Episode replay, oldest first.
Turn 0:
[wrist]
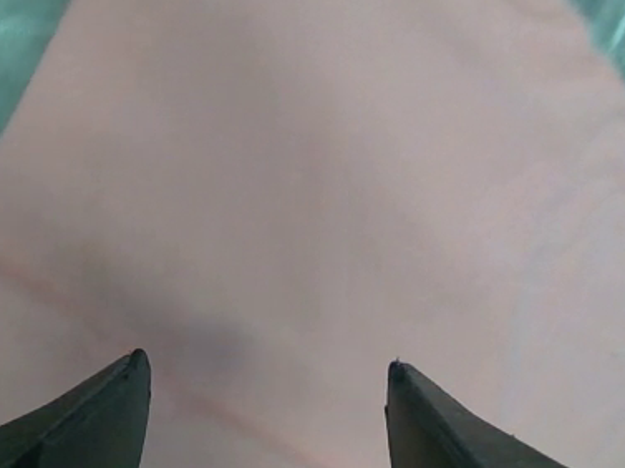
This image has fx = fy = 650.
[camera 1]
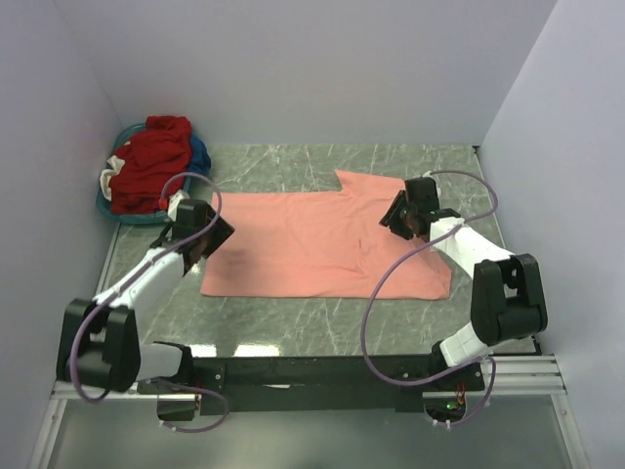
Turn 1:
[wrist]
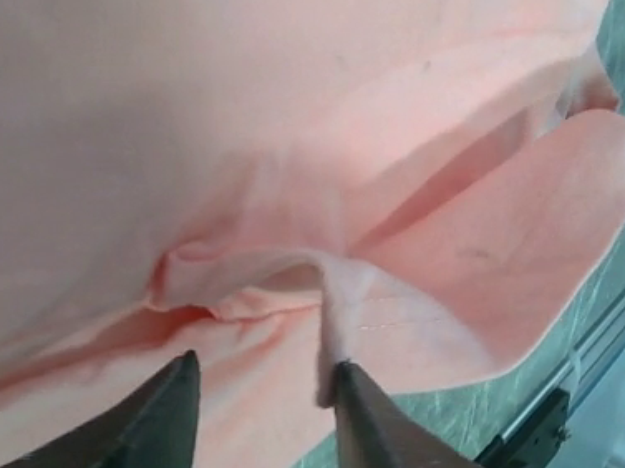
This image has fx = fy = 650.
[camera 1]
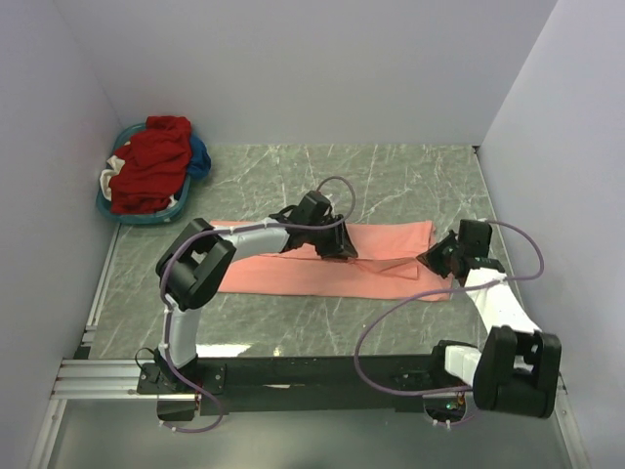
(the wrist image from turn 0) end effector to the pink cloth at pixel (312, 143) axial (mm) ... 113
